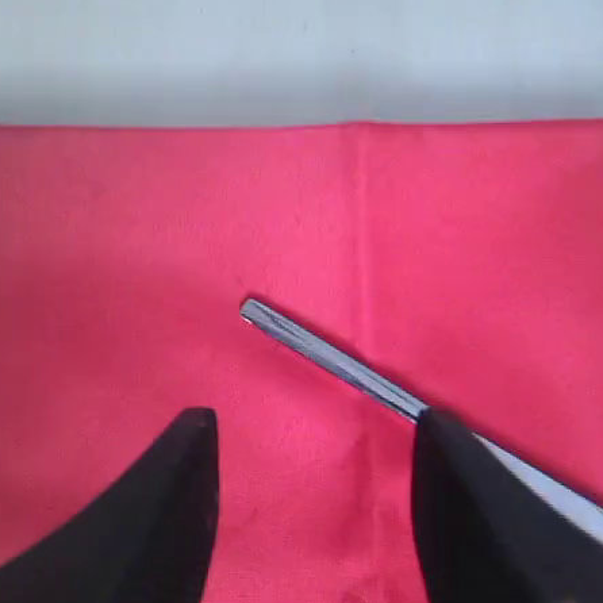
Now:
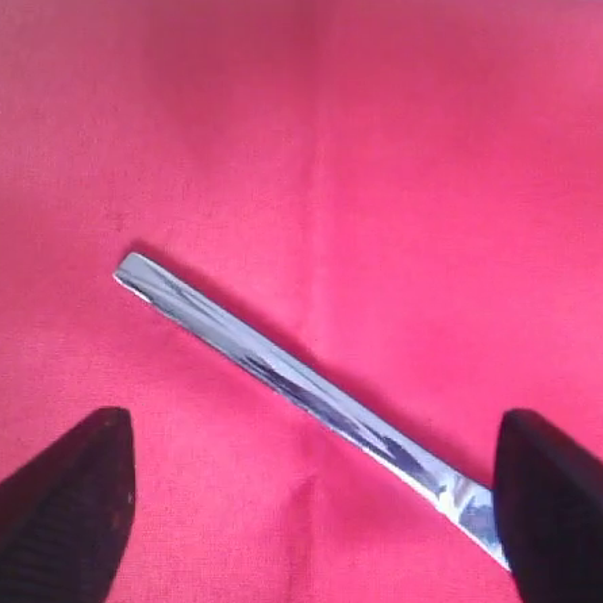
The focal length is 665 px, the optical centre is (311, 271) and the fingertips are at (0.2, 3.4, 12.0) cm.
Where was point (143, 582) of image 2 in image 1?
[269, 494]
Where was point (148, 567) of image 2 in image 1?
[271, 486]
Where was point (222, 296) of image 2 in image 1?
[306, 323]
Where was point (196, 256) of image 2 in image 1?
[288, 299]
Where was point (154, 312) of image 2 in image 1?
[265, 336]
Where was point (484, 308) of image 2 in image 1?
[475, 323]
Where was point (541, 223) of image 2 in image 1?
[509, 267]
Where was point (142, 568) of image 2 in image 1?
[268, 487]
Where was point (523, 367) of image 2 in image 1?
[502, 359]
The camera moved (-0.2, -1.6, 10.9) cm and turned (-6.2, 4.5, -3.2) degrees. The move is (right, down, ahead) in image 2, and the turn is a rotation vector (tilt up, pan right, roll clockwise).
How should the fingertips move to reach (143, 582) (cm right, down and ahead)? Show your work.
Same point in image 1: (269, 494)
Lens distortion: small
Without the rotation = (269, 494) rotated by (6.2, -4.5, 3.2) degrees = (208, 414)
Shift in y = 414 - 582 = -168 px
Pixels from centre = 414 - 271 = 143 px
Depth = (focal length × move down - pixels from centre × move ahead) / shift = (665 × (-1.6) - 143 × 10.9) / (-168) = (-1064 - 1558.7) / (-168) = -2622.7 / (-168) = 15.6 cm
Right of the camera = (x - centre x) × depth / focal length = (143 - 311) × 15.6 / 665 = -3.9 cm
Down from the camera = (y - centre y) × depth / focal length = (582 - 271) × 15.6 / 665 = 7.3 cm
From the fingertips = (right, down, depth) - fingertips = (-3.9, 7.3, 15.6) - (0.2, 3.4, 12.0) = (-4.1, 3.9, 3.6) cm
Between the fingers? no
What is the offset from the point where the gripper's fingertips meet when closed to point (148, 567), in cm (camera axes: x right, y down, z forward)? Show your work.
Same point in image 1: (271, 486)
Lens distortion: small
Without the rotation = (271, 486) rotated by (6.2, -4.5, 3.2) degrees = (210, 406)
Shift in y = 406 - 567 = -161 px
Pixels from centre = 406 - 271 = 135 px
Depth = (focal length × move down - pixels from centre × move ahead) / shift = (665 × (-1.6) - 135 × 10.9) / (-161) = (-1064 - 1471.5) / (-161) = -2535.5 / (-161) = 15.7 cm
Right of the camera = (x - centre x) × depth / focal length = (148 - 311) × 15.7 / 665 = -3.8 cm
Down from the camera = (y - centre y) × depth / focal length = (567 - 271) × 15.7 / 665 = 7.0 cm
From the fingertips = (right, down, depth) - fingertips = (-3.8, 7.0, 15.7) - (0.2, 3.4, 12.0) = (-4.0, 3.6, 3.7) cm
Between the fingers? no
